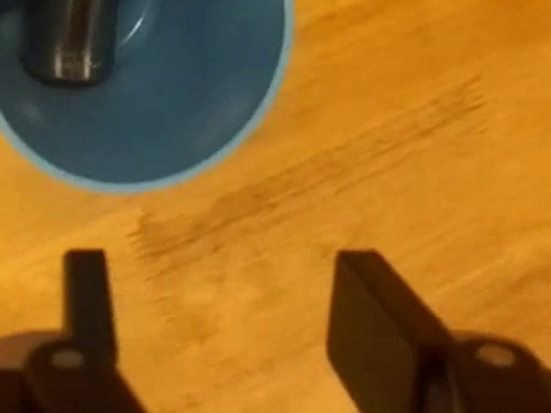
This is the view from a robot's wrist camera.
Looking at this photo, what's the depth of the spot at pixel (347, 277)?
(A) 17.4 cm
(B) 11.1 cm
(A) 17.4 cm
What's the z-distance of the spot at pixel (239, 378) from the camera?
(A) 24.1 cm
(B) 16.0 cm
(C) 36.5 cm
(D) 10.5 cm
(C) 36.5 cm
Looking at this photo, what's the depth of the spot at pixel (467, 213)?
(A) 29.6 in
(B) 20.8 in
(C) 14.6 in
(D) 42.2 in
(C) 14.6 in
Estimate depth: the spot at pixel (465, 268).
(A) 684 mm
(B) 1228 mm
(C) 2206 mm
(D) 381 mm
(D) 381 mm
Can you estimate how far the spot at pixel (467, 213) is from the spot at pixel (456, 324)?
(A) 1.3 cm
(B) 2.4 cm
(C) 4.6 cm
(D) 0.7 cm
(C) 4.6 cm
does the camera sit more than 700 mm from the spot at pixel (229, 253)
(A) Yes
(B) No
(B) No
